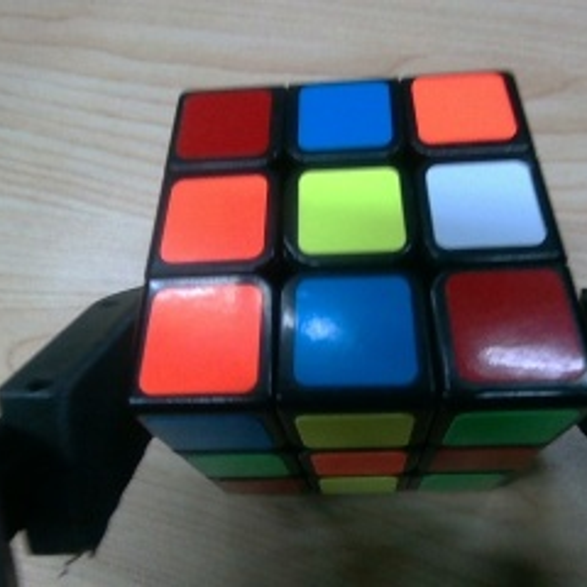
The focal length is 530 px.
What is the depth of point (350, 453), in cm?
7.1
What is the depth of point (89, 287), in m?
0.139
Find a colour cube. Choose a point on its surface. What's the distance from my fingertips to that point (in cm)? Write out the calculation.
Where the fingertips would meet: at (354, 324), depth ≈ 11.2 cm
Colour cube: at (365, 365), depth ≈ 5.7 cm
Ahead = object depth − fingertip depth = 5.7 − 11.2 = -5.5 cm
Right of the fingertips ≈ -0.3 cm
Down from the fingertips ≈ 0.1 cm
Total distance = √(ahead² + right² + down²) = √((-5.5)² + (-0.3)² + 0.1²) = 5.5 cm
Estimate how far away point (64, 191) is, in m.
0.157
